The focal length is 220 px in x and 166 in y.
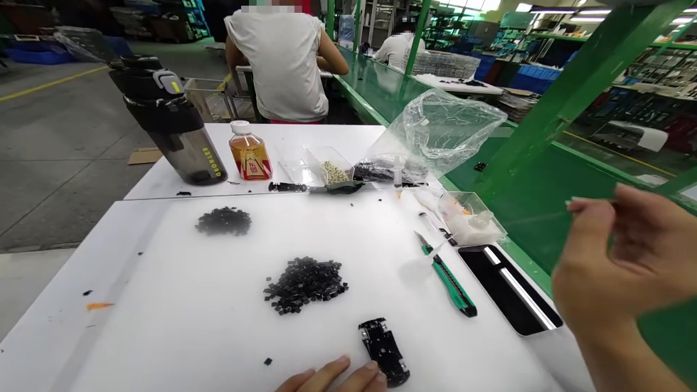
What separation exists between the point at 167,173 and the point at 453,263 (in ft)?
1.899

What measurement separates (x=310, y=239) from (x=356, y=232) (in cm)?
7.0

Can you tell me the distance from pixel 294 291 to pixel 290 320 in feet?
0.124

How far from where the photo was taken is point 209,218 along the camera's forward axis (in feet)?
1.121

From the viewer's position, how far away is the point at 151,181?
1.499 feet

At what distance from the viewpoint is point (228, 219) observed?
0.341 m

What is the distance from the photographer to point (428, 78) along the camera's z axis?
1779 mm

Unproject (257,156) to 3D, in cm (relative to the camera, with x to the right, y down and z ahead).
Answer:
(-16.6, -9.3, 43.7)

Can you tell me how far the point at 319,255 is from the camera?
292mm

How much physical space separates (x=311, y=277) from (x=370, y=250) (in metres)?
0.094

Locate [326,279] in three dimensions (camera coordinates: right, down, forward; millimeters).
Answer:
(-27, 136, 257)

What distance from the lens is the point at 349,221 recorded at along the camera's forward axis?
0.352 metres

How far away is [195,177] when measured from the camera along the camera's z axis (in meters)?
0.446

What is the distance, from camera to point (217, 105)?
2.342m

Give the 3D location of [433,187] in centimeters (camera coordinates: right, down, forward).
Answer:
(18.9, -2.4, 48.9)

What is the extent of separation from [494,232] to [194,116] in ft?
1.718

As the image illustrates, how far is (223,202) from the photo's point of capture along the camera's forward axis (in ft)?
1.225
